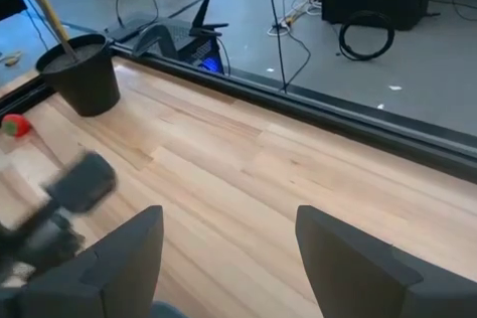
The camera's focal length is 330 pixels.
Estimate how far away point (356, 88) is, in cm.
176.3
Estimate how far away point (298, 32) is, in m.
2.348
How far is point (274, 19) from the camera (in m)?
2.583
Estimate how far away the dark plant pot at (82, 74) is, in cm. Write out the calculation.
Actual size ≈ 9.8 cm
Edge pixels: (55, 91), (112, 63)
Size in pixels = √((112 - 55)² + (91 - 63)²) = 64 px
Depth = focal length × actual size / size in pixels = 330 × 9.8 / 64 = 50.5 cm
